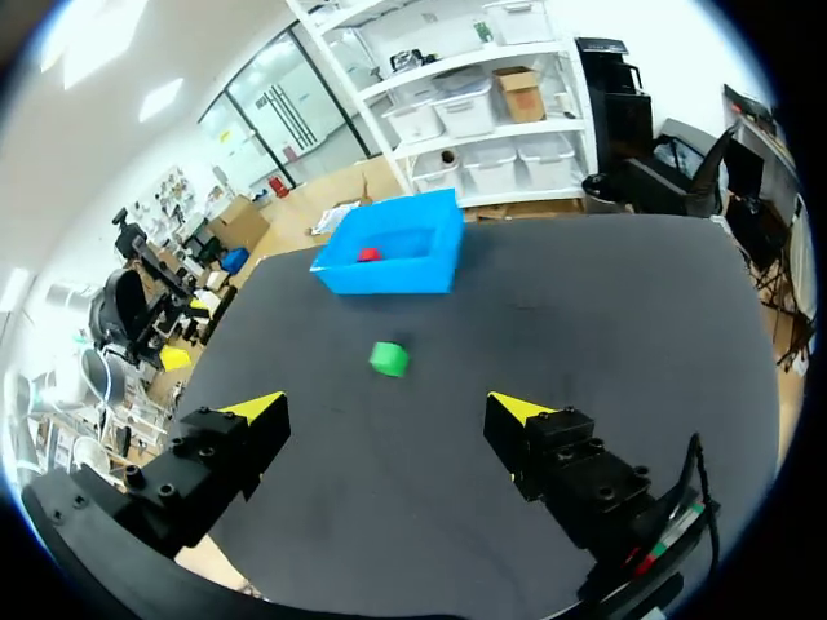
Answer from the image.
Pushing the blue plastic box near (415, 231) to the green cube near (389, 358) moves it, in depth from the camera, closer
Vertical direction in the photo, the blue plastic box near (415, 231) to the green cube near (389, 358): down.
